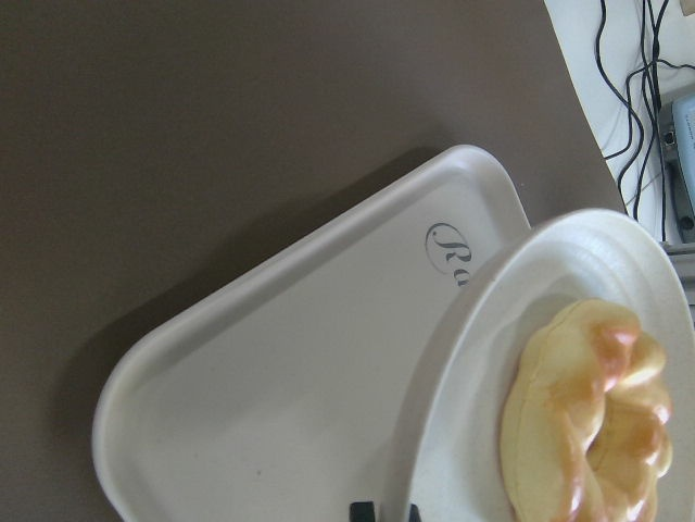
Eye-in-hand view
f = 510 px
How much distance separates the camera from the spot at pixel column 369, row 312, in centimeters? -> 22.3 centimeters.
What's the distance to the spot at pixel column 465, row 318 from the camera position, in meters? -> 0.156 meters.
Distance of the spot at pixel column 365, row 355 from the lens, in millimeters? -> 216 millimeters.
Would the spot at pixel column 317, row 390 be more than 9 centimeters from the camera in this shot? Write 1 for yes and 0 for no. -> 1
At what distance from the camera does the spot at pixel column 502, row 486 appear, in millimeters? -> 193 millimeters.
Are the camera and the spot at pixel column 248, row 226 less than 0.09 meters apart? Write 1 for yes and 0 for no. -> 0
